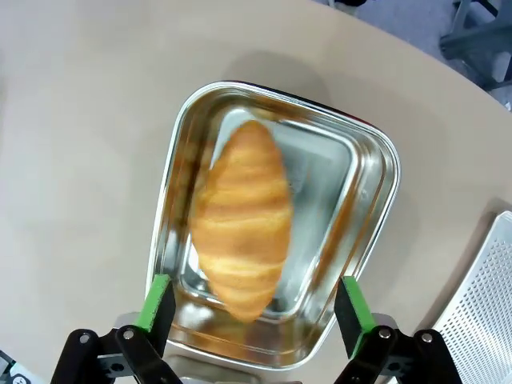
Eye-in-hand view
Accounting for perspective, the smaller of the golden croissant and the container at (342, 164) is the golden croissant.
Moving the golden croissant over to the container at (342, 164) requires a horizontal shift in the frame to the right.
Vertical direction in the photo, the golden croissant to the container at (342, 164): up.
